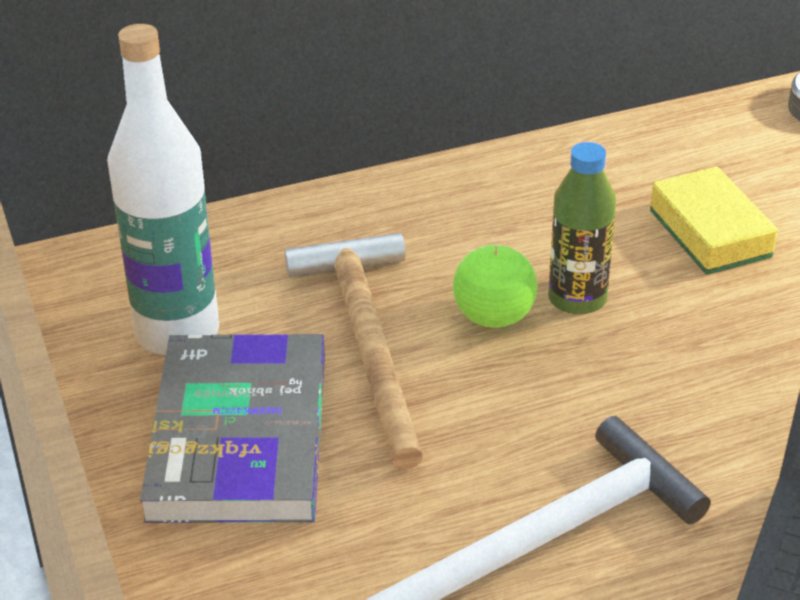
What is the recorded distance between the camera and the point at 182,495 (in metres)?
1.244

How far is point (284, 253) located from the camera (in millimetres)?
1497

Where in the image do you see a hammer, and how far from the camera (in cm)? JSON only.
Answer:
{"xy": [563, 515], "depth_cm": 122.7}

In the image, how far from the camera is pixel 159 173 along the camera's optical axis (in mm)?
1291

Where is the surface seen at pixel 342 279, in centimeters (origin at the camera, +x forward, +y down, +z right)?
(145.8, -1.9, -5.2)

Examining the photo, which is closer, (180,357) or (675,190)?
(180,357)

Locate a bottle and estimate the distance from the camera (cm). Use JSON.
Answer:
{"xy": [160, 205], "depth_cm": 130.8}

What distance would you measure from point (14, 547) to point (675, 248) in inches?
40.77

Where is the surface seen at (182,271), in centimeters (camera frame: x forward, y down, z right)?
(135.6, -2.4, -18.4)

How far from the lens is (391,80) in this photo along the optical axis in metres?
1.814

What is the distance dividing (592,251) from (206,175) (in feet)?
1.849

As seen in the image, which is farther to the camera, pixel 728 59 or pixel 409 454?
pixel 728 59

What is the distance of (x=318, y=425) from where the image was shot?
1307mm

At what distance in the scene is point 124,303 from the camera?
146.7 centimetres

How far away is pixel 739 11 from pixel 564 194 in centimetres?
66.6

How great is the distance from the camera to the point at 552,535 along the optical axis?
1224mm

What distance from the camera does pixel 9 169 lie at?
1706 millimetres

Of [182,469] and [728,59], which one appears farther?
[728,59]

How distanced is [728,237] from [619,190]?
0.504 ft
